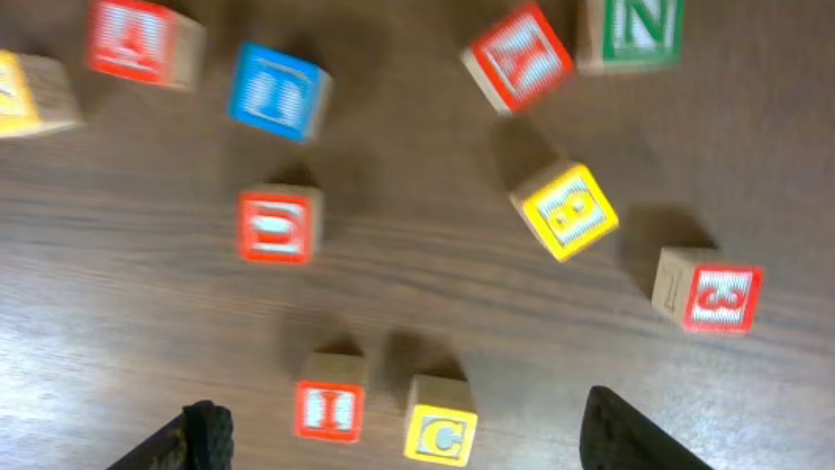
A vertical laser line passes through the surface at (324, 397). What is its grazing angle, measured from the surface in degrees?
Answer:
89
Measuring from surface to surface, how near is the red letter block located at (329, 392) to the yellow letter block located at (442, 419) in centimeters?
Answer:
2.1
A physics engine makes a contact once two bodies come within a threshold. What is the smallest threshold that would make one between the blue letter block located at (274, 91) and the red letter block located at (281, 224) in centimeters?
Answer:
2.0
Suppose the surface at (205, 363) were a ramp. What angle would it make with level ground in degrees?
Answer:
0
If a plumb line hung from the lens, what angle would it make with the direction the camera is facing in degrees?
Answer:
13
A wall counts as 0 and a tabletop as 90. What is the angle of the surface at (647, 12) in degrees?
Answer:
89
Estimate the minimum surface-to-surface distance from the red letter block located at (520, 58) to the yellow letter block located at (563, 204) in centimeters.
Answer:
2.9
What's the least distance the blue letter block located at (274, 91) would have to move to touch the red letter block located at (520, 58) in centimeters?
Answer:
5.4
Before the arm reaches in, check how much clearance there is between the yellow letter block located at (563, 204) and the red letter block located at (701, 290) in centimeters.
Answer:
3.8
